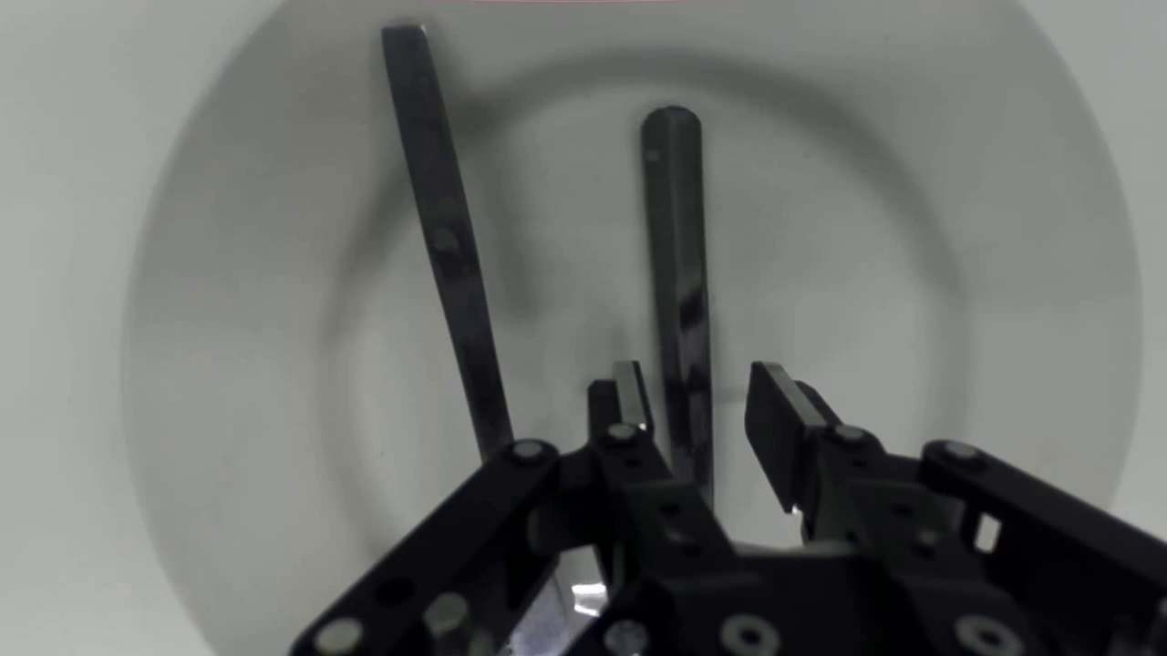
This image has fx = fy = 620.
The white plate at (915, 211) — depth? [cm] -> 17.6 cm
